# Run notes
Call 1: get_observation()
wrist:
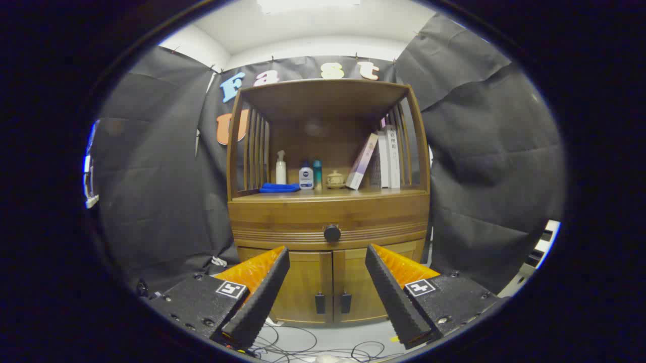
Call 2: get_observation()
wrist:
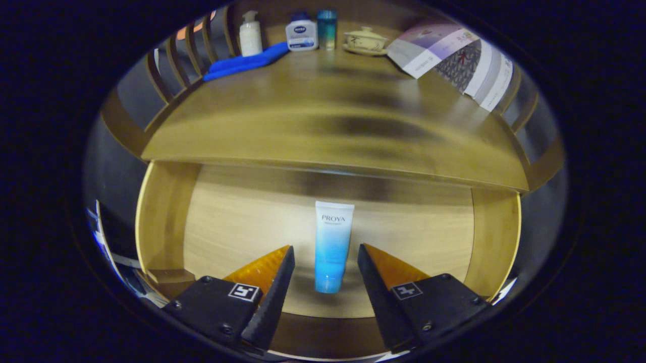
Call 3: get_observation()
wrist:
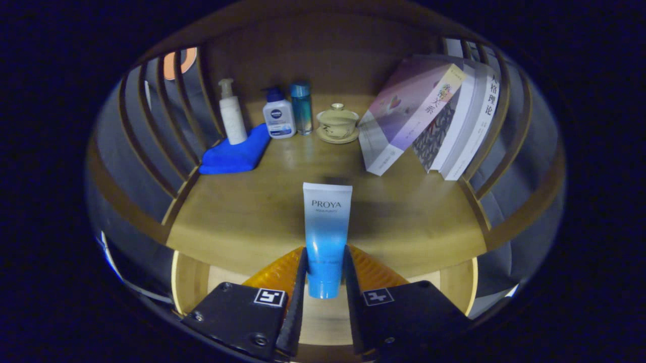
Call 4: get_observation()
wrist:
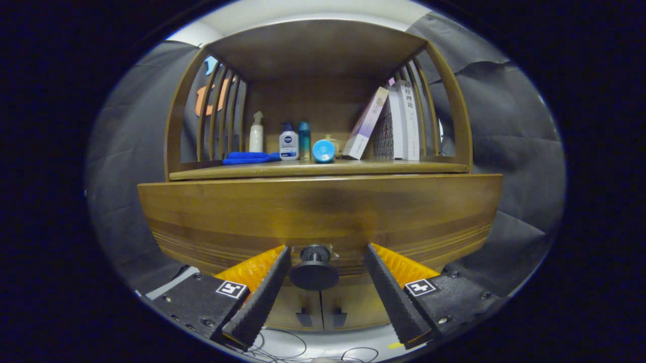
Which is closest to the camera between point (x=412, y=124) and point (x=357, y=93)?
point (x=412, y=124)
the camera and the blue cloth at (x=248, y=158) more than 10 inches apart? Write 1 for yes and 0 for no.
1
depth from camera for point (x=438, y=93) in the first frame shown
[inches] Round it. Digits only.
27
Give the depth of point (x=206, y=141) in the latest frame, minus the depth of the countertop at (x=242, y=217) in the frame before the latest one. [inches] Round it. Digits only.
4
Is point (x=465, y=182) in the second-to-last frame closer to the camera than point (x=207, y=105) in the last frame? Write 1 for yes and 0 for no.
1
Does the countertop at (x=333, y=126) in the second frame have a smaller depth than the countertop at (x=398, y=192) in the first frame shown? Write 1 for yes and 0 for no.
1
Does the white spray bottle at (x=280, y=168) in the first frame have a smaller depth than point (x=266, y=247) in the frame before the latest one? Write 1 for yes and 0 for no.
0
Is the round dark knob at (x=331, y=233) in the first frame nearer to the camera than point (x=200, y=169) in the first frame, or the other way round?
round dark knob at (x=331, y=233) in the first frame
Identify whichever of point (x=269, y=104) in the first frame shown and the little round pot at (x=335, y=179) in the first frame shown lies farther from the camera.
little round pot at (x=335, y=179) in the first frame shown
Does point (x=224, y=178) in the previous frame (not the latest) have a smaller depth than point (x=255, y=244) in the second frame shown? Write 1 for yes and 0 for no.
0
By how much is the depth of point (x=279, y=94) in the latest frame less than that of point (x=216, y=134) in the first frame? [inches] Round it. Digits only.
21
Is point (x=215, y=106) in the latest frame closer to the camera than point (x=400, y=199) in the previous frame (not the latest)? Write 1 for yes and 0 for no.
0
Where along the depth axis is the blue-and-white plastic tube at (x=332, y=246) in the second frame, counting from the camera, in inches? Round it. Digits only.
6
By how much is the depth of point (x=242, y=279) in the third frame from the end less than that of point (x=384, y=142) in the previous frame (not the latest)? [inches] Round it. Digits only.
5
